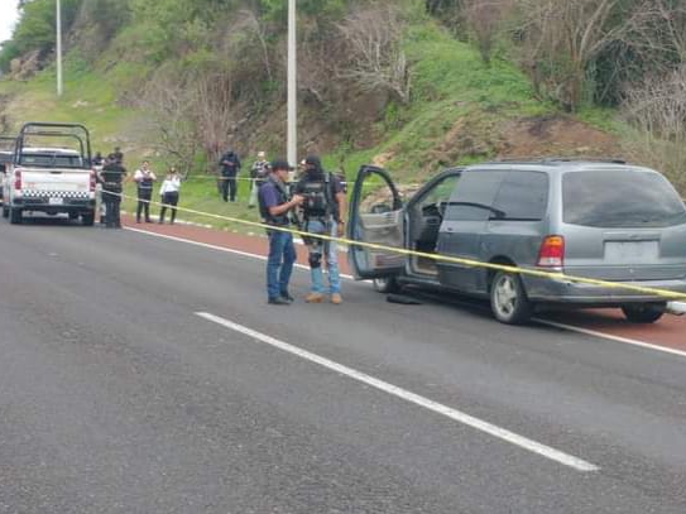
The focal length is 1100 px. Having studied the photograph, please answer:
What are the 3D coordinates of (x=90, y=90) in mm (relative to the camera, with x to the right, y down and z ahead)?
(-14807, -9774, 64760)

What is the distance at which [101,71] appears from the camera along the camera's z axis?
67817mm

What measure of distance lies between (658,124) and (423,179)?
7191 millimetres

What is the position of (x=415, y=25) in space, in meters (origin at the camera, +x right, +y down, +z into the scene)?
(2.20, -7.08, 33.70)

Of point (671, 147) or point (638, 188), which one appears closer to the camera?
point (638, 188)

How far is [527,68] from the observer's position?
27.9 metres

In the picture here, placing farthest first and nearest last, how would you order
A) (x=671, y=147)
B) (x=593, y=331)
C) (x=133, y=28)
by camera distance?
(x=133, y=28)
(x=671, y=147)
(x=593, y=331)

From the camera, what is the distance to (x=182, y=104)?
38859 millimetres

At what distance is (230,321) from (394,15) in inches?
899

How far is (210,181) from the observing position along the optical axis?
119 feet

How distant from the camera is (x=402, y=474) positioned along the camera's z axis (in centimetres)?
634

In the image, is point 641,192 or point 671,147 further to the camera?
point 671,147

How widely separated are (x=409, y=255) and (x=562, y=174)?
8.35 feet

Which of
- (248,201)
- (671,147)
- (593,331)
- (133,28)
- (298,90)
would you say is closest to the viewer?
(593,331)

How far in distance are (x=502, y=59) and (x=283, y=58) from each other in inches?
404

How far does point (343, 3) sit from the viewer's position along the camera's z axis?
34.8 metres

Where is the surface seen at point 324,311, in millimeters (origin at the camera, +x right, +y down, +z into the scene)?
(-216, 620, 12600)

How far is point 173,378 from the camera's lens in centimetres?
878

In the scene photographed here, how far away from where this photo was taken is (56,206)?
84.7ft

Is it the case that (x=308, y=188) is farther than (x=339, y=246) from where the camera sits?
No

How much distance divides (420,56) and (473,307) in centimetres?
2035

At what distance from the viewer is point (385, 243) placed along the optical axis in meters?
13.9

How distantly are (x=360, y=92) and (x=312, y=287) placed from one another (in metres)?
22.0
